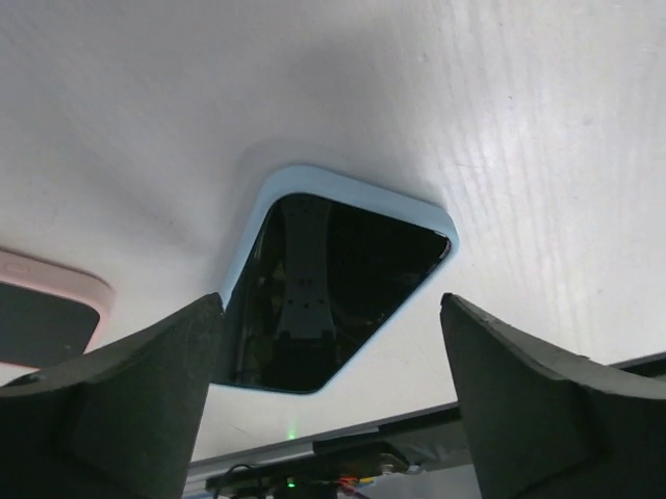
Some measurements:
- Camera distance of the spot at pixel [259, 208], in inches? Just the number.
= 5.4
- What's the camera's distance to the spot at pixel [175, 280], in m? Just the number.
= 0.170
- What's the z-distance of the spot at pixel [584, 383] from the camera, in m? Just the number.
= 0.070
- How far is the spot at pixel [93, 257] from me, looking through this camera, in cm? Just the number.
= 15.7
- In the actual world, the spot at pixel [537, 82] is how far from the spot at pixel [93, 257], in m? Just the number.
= 0.165
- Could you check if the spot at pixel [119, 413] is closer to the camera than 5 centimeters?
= no
